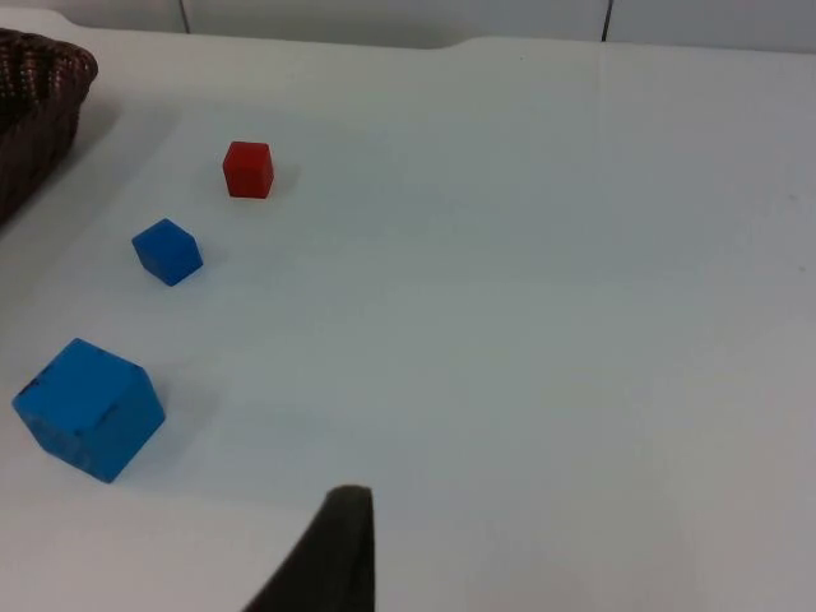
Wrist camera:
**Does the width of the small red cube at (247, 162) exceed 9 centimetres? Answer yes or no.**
No.

